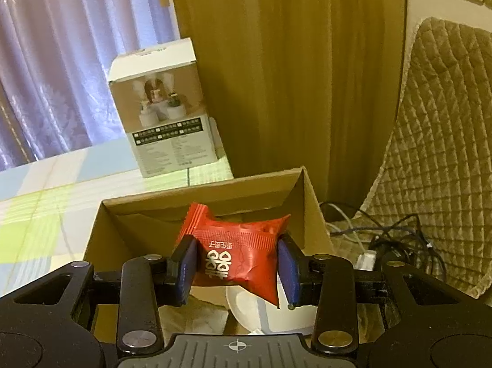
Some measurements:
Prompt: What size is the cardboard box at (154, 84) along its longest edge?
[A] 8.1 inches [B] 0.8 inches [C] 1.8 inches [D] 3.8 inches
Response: A

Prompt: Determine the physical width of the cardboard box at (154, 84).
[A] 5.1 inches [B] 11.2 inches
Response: A

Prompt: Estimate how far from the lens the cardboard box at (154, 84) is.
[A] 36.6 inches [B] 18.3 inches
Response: B

